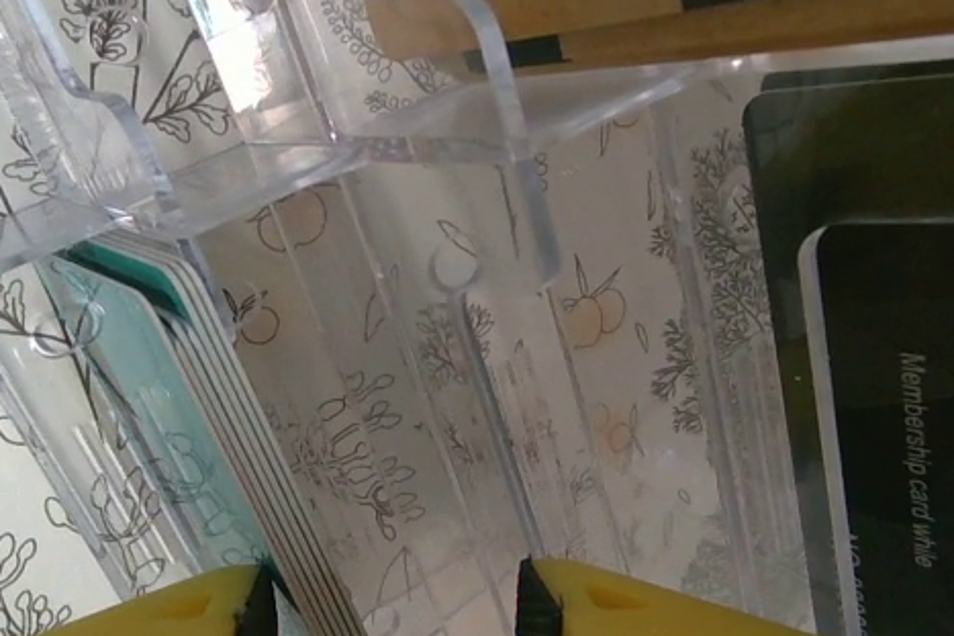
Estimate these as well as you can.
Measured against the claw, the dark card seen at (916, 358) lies right.
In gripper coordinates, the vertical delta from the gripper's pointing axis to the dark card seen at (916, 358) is 35 mm up.
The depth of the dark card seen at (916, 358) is 73 mm.
